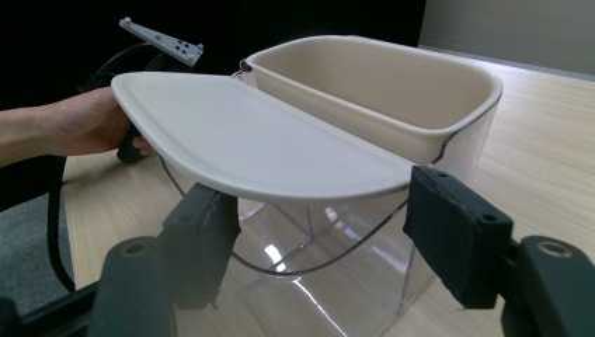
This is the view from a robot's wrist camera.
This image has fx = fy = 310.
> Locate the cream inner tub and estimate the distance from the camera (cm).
(372, 84), 22.4 centimetres
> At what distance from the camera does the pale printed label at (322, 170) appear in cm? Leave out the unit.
Not in frame
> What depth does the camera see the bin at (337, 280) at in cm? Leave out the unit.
22.5
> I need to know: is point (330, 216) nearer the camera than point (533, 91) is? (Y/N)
Y
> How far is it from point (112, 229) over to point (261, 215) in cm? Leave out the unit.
15.1
